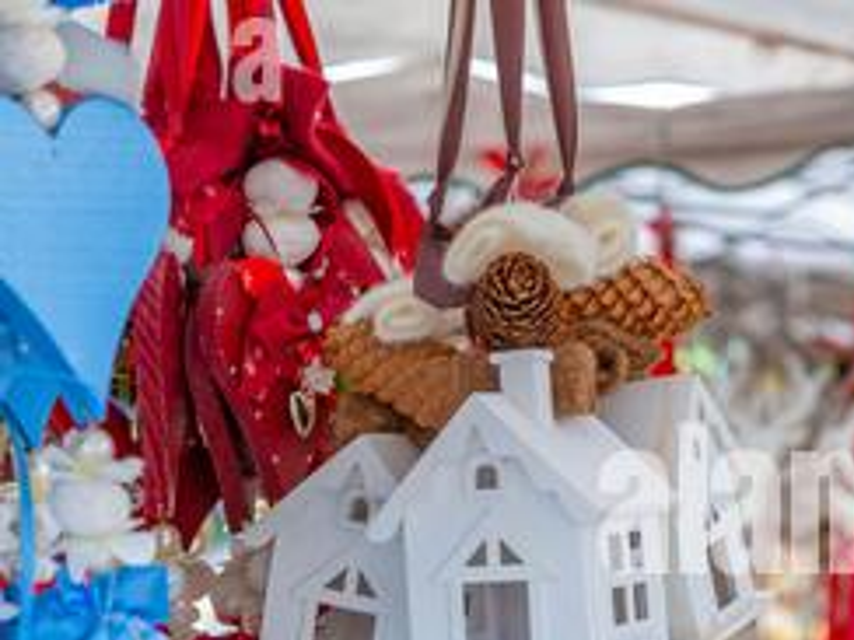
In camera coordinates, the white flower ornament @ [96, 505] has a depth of 30 inches.
